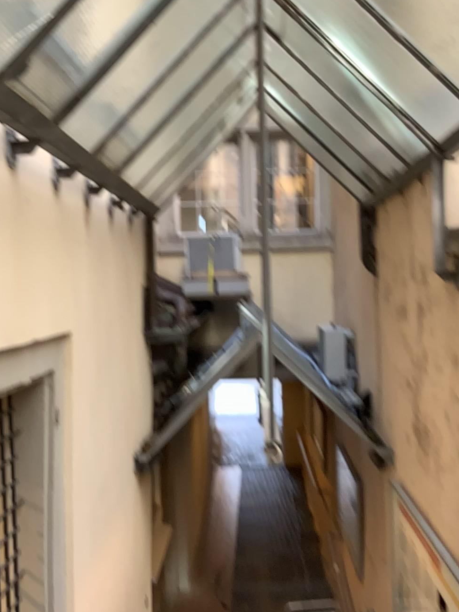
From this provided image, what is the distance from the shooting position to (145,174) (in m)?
4.31

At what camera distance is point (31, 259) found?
9.90ft

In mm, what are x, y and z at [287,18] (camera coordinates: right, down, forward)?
(258, -1283, 3381)

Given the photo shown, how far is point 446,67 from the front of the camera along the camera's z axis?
100 inches

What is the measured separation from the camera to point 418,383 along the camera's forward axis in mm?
4093

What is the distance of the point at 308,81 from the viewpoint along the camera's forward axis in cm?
405

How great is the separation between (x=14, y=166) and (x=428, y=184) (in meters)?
1.86

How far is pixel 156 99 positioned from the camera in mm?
3484

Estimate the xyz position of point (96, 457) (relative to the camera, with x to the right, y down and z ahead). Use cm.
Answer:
(-73, 83, 419)

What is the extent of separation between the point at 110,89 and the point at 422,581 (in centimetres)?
289

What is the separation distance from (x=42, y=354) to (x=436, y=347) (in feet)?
6.18

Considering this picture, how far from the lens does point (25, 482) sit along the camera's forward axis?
11.5 feet

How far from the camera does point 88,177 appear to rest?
144 inches

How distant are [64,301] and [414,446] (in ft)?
6.77

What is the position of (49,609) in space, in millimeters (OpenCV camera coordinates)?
(-816, 1382, 3468)

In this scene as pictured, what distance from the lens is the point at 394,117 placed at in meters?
3.37
